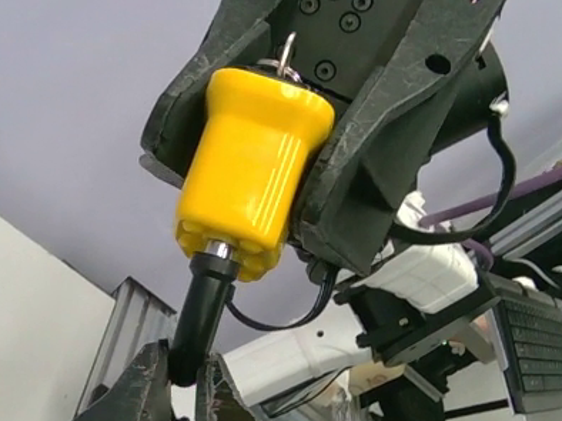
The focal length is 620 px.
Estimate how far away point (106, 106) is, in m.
0.761
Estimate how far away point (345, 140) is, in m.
0.139
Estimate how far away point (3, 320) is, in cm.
71.6
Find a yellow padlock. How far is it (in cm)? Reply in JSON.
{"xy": [254, 167], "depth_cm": 12.5}
